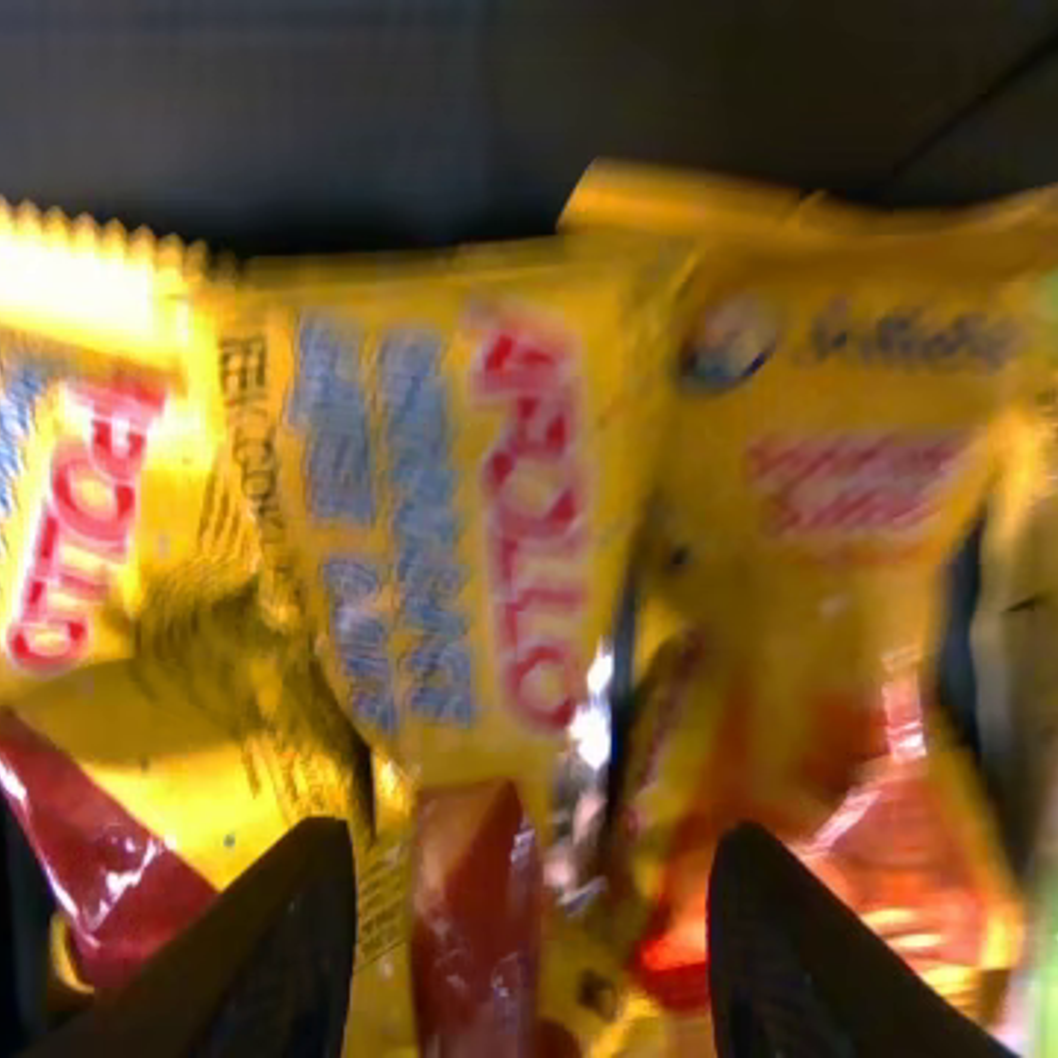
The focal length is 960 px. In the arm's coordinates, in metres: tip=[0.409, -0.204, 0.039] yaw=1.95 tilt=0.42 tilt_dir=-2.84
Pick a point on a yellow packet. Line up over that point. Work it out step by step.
Yellow packet: at (859, 312)
Where the gripper would land: (514, 867)
Offset right in the picture: about 0.036 m
Offset up in the picture: about 0.057 m
Picture right, in the arm's axes = (cos(yaw), sin(yaw)) = (cos(1.95), sin(1.95)) = (-0.370, 0.929)
Picture up, in the arm's axes = (-sin(yaw), cos(yaw)) = (-0.929, -0.370)
Move = offset right * picture right + offset up * picture up = 0.036 * (-0.370, 0.929) + 0.057 * (-0.929, -0.370) = (-0.066, 0.012) m
New position = tip + move = (0.409, -0.204) + (-0.066, 0.012) = (0.343, -0.192) m
Length of the move = sqrt((-0.066)^2 + 0.012^2) = 0.067 m
Lined up before moving (within 0.02 m)? 0.067 >= 0.02, so no
